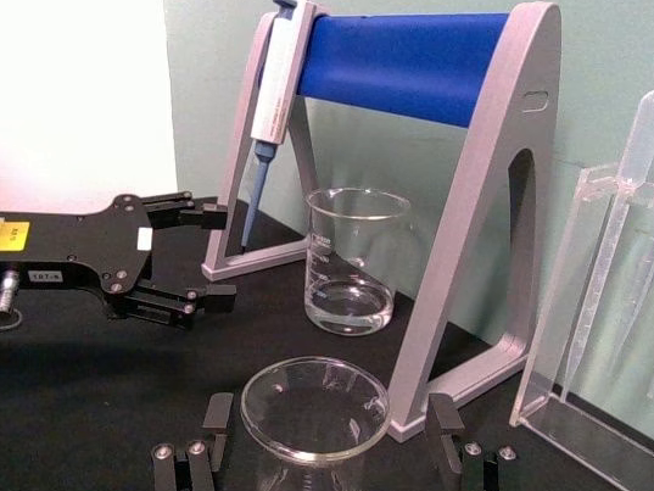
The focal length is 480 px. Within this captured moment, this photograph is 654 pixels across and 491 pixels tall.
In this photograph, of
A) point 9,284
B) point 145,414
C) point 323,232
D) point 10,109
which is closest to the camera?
point 9,284

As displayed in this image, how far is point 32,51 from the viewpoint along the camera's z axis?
0.79 m

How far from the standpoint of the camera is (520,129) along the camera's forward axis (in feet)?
0.93

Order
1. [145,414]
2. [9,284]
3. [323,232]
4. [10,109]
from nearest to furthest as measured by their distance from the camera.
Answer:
[9,284] → [145,414] → [323,232] → [10,109]

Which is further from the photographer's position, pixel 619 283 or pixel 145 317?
pixel 619 283

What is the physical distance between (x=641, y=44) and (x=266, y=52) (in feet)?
0.96

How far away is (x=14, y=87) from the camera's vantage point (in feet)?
2.60

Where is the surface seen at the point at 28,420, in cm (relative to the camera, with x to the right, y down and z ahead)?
(-20.3, 11.9, 31.3)

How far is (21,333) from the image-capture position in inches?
15.89

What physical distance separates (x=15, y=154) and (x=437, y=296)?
84.1 centimetres

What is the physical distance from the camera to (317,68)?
1.318 feet

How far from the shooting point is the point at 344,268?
416 millimetres

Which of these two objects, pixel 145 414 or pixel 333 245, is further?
pixel 333 245

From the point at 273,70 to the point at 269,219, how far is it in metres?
0.31

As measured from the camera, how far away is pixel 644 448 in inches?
12.55

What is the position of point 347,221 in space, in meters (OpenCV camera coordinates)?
(0.017, -0.020, 0.394)

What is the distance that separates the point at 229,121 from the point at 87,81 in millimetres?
304

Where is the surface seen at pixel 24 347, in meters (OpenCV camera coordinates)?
(-0.252, 0.085, 0.386)

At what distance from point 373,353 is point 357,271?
0.238ft

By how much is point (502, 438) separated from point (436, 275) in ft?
0.42

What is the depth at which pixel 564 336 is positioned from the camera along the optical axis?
1.104 feet

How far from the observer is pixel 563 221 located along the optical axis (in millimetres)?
370

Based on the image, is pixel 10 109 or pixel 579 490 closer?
pixel 579 490
